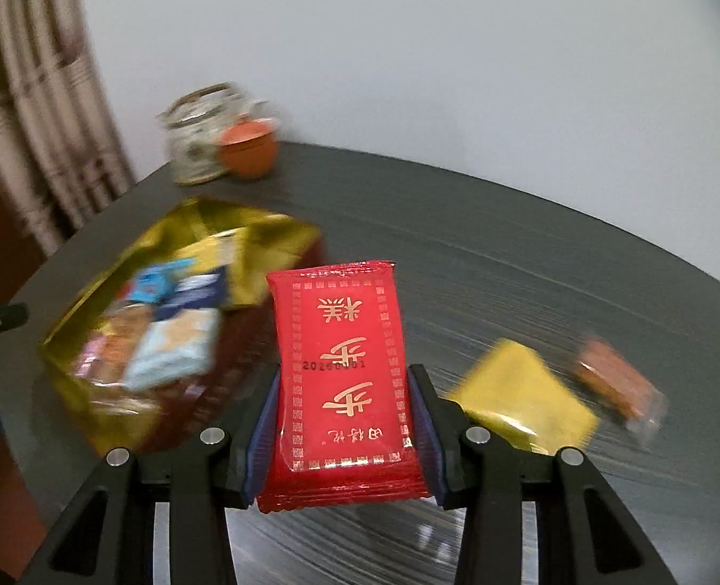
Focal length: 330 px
Along the viewing direction, how far away is the yellow packet at 523,396? Round it. -> Roughly 19 centimeters
depth of the red snack packet at 342,380
Round it. -> Roughly 11 centimeters
Is the spot at pixel 420,385 set back farther from the camera than the gold tray at 77,332? -> No
Give the depth of the spot at pixel 296,394 relative to the camera. Round it. -> Roughly 11 centimeters
How far does the camera sit from the spot at pixel 330,393? Round it. -> Roughly 11 centimeters
